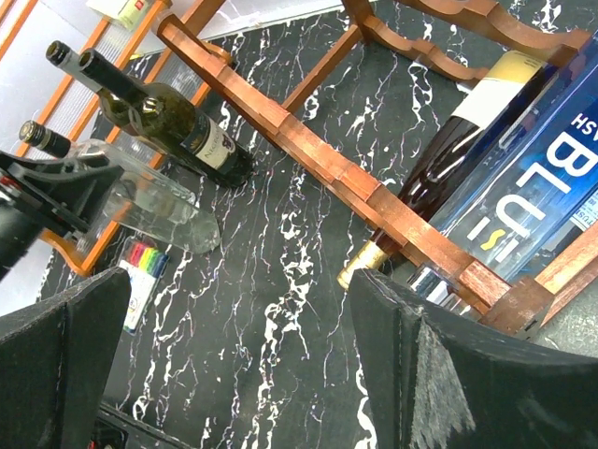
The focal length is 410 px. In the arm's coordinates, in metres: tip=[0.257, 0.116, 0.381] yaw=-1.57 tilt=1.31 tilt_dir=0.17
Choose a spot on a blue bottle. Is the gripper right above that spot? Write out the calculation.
Blue bottle: at (556, 159)
Spot straight below the gripper: (430, 353)
Offset right in the picture ≈ 0.131 m
Offset up in the picture ≈ 0.102 m
Picture right, in the arm's axes = (cos(yaw), sin(yaw)) = (cos(-1.57), sin(-1.57)) = (0.001, -1.000)
Picture up, in the arm's axes = (-sin(yaw), cos(yaw)) = (1.000, 0.001)
Move = offset right × picture right + offset up × picture up = 0.131 × (0.001, -1.000) + 0.102 × (1.000, 0.001) = (0.102, -0.131) m
Target = tip + move = (0.257, 0.116) + (0.102, -0.131) = (0.359, -0.015) m
Length of the move = √(0.102² + (-0.131)²) = 0.166 m
Lined up (within 0.02 m)? 0.166 ≥ 0.02, so no
